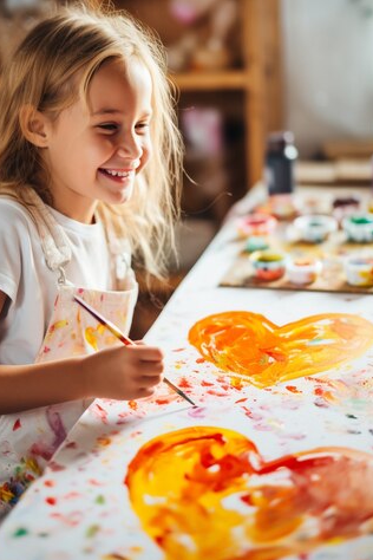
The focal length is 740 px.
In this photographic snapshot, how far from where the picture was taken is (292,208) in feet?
6.35

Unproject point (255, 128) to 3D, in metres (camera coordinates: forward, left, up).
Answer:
(2.82, -0.26, 0.58)

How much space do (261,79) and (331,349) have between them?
1.82 meters

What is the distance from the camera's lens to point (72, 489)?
2.69ft

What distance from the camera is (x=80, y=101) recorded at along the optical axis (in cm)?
117

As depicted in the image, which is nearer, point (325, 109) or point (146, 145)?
point (146, 145)

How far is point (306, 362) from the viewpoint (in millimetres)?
1128

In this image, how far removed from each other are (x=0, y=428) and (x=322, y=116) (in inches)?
78.8

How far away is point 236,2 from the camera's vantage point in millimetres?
2760

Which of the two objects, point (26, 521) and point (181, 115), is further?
point (181, 115)

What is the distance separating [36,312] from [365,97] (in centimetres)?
190

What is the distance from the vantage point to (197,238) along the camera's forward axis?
2934 mm

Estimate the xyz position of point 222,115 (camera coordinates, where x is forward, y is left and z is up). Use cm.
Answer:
(302, -15, 68)

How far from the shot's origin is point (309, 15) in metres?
2.68

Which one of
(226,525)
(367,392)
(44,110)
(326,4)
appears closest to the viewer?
(226,525)

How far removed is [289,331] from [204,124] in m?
1.86

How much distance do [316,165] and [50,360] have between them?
1658mm

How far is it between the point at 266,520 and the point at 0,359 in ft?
1.90

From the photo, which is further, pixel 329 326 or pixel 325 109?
pixel 325 109

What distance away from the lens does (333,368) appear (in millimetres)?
1107

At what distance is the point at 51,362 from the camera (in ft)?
3.43

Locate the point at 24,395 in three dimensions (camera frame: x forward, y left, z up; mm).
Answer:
(1043, 228, -162)

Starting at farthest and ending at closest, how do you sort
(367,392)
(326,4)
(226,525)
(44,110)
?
1. (326,4)
2. (44,110)
3. (367,392)
4. (226,525)
